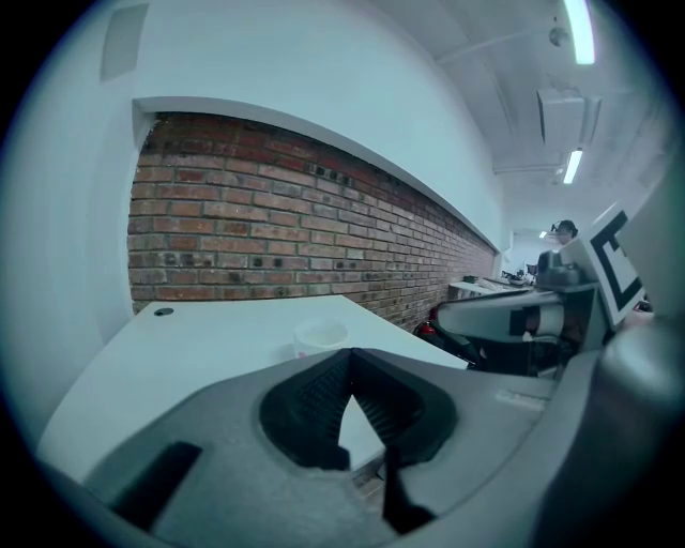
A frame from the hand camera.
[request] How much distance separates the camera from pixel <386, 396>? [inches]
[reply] 2.8 inches
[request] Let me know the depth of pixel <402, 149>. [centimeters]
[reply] 68.8 centimeters
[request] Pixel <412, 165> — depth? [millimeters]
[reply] 744 millimeters
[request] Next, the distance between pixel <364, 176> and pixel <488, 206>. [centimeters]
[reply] 226.7 centimeters
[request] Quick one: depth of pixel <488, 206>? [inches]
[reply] 70.1 inches
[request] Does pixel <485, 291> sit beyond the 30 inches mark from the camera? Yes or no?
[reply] yes
